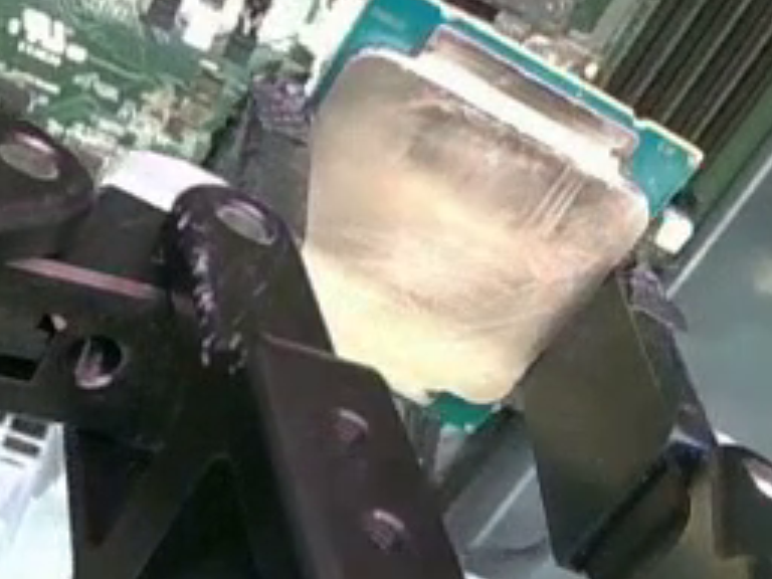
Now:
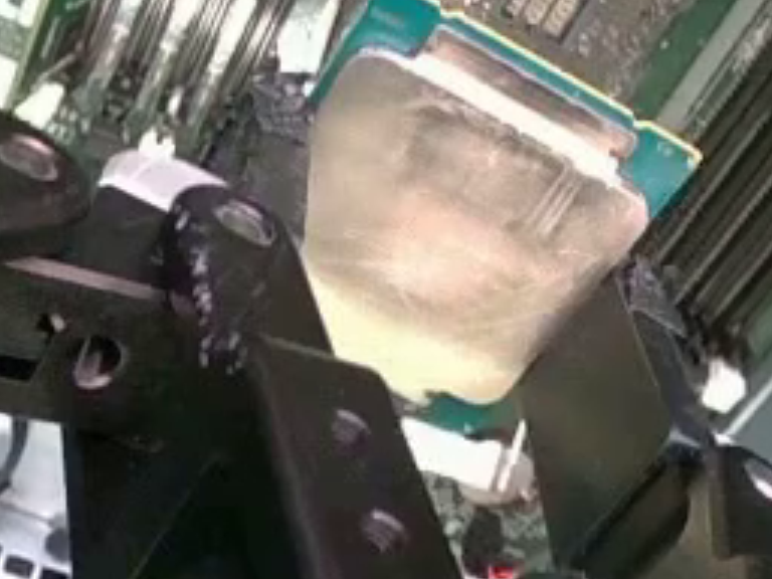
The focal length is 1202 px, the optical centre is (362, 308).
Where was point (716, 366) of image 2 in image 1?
[667, 213]
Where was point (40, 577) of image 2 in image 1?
hidden
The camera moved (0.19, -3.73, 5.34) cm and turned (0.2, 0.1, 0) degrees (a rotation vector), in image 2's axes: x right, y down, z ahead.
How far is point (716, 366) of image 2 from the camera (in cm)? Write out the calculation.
Match in image 1: (667, 213)
Lens distortion: small
Corrected for the turn = (667, 213) rotated by (-0.2, -0.1, 0) degrees = (665, 217)
Disparity in y = 217 - 366 = -149 px
Pixels from centre = 217 - 308 = -91 px
Depth = (focal length × move down - pixels from centre × move ahead) / disparity = (1202 × (-3.73) - (-91) × 5.34) / (-149) = (-4483.46 - (-485.94)) / (-149) = -3997.52 / (-149) = 26.8 cm
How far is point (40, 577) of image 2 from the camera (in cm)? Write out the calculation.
Match in image 1: hidden, so can't triangulate
Depth by eye ≈ 33.0 cm
